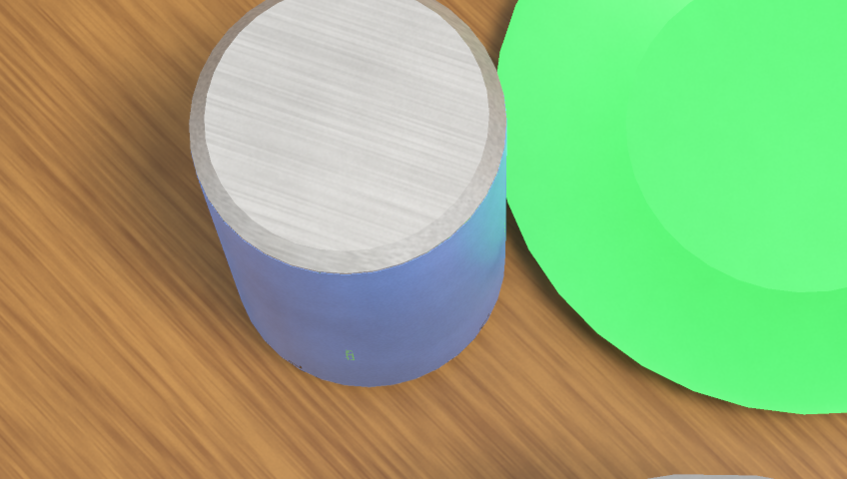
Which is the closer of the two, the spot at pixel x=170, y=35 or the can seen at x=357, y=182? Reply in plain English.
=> The can seen at x=357, y=182, by the look of it.
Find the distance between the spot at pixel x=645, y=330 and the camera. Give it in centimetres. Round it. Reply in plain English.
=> Its depth is about 62 cm.
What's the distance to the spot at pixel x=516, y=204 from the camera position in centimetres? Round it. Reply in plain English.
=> Looks like 63 cm.
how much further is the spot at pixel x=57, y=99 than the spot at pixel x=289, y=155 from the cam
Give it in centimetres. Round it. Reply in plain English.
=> 13 cm, approximately.
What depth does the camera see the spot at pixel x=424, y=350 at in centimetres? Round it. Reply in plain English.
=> I'd say 61 cm.
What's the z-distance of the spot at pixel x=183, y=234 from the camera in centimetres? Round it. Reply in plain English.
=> Roughly 65 cm from the viewpoint.
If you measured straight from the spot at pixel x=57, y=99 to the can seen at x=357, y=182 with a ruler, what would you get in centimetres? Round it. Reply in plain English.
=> Estimated: 16 cm.
